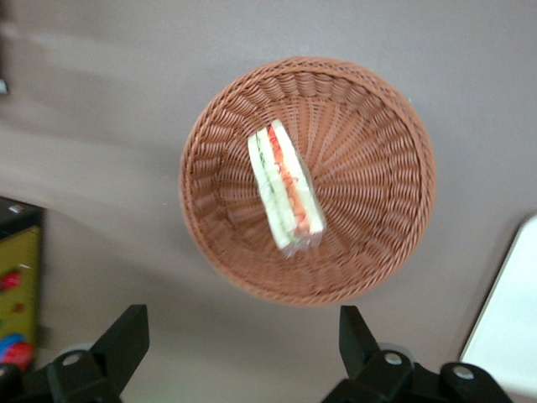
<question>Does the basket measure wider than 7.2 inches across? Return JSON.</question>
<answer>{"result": true}</answer>
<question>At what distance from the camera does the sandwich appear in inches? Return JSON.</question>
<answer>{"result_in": 13.0}</answer>
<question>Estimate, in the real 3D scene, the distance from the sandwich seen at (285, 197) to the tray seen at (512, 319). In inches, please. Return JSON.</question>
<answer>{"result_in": 15.4}</answer>
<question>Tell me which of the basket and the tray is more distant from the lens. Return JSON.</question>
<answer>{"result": "tray"}</answer>
